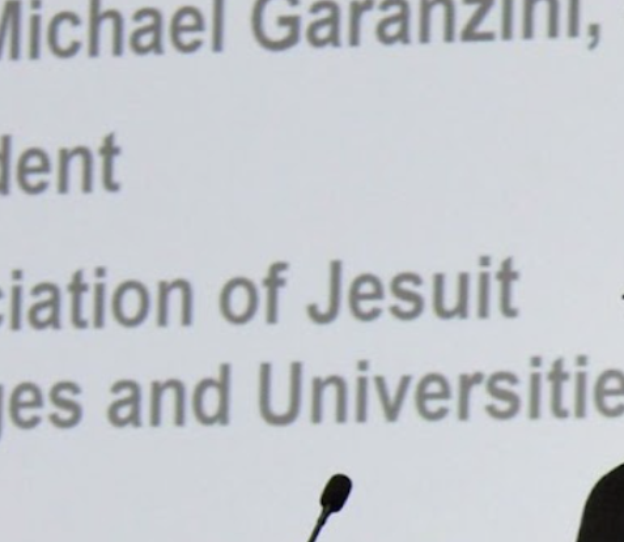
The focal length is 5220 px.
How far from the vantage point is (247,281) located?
8746 millimetres

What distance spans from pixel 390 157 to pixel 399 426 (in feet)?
1.68

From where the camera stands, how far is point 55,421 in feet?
29.0

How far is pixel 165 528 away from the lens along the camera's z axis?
8.65 m

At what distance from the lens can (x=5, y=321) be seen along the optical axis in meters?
8.98

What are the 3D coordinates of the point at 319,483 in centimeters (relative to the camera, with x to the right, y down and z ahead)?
(1, 35, 850)

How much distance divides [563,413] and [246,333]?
0.65 metres

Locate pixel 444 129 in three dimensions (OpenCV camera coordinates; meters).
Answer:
(0.22, -0.24, 8.69)

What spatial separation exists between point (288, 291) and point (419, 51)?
1.54 feet

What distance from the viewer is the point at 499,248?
851cm

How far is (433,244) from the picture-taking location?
8.58 metres

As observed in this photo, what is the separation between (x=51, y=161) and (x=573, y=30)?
1.03 metres

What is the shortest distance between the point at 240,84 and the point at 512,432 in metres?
0.95

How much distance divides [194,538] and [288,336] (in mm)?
370

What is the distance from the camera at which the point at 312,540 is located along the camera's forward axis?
529 cm

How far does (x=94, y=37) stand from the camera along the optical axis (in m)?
9.17

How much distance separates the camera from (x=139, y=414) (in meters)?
8.76

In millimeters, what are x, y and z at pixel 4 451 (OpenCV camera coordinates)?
(-522, 307, 8876)
